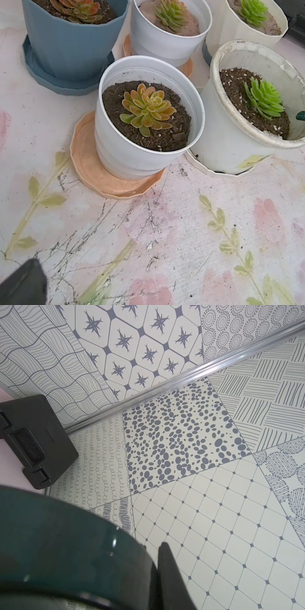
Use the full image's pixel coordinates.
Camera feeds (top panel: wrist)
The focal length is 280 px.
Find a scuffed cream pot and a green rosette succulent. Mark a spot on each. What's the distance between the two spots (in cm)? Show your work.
Scuffed cream pot: pixel (221, 135), depth: about 37.0 cm
Green rosette succulent: pixel (262, 97), depth: about 39.3 cm
Gap across the image: about 7.9 cm
Depth gap = 39.3 - 37.0 = 2.3 cm
Distance = sqrt(gap across the image^2 + depth gap^2) = sqrt(7.9^2 + 2.3^2) = 8.2 cm
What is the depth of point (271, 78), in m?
0.45
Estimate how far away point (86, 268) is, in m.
0.32
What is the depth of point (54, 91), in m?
0.41
